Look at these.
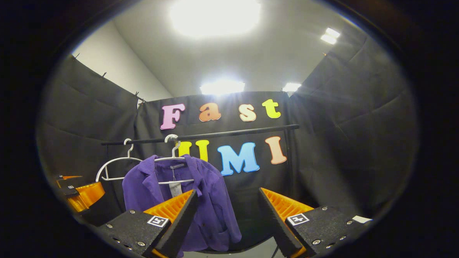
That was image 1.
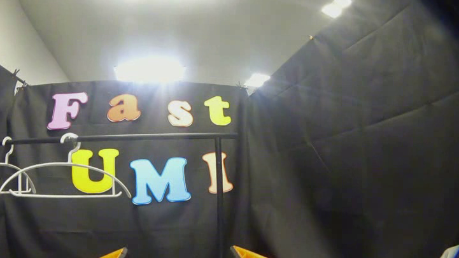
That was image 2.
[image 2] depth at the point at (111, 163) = 109.5 centimetres.
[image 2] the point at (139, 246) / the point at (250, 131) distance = 114.7 centimetres.
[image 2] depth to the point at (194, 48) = 274.6 centimetres.
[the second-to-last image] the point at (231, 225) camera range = 39.1 centimetres.
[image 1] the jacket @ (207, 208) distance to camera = 37.3 centimetres.
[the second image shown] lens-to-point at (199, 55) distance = 295.2 centimetres.
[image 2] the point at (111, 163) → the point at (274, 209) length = 103.0 centimetres.
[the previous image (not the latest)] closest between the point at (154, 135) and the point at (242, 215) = The point at (242, 215).
